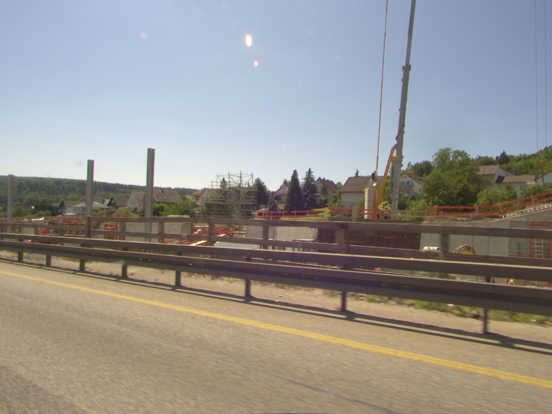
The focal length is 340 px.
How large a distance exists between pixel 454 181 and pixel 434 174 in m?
3.59

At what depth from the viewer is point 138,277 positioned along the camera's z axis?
8.45m

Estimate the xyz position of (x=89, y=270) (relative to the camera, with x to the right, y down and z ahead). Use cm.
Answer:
(-512, 169, 952)

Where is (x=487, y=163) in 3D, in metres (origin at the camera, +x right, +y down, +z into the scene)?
(47.17, -9.28, 73.92)

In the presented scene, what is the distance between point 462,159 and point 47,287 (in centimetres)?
8336

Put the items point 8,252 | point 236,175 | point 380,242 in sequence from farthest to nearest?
point 236,175
point 380,242
point 8,252

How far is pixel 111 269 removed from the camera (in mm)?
9646

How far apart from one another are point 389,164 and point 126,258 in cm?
3726

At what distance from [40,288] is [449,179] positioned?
72.1 meters

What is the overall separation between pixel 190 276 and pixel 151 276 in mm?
1003

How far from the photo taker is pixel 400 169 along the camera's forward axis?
40.2 m

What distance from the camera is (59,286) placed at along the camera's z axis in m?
7.49

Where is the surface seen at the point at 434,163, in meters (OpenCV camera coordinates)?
(37.43, -9.94, 78.61)

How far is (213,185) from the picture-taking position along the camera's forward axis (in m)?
51.9

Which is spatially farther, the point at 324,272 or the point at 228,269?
the point at 324,272

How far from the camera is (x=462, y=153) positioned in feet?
249

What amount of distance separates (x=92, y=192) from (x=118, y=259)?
38.8ft

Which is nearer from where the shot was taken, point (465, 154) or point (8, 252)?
point (8, 252)

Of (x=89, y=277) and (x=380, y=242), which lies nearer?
(x=89, y=277)

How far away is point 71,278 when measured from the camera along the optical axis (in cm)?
847

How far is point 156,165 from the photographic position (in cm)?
1560

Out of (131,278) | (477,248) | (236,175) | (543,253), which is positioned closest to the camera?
(131,278)

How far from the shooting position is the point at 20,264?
35.7ft
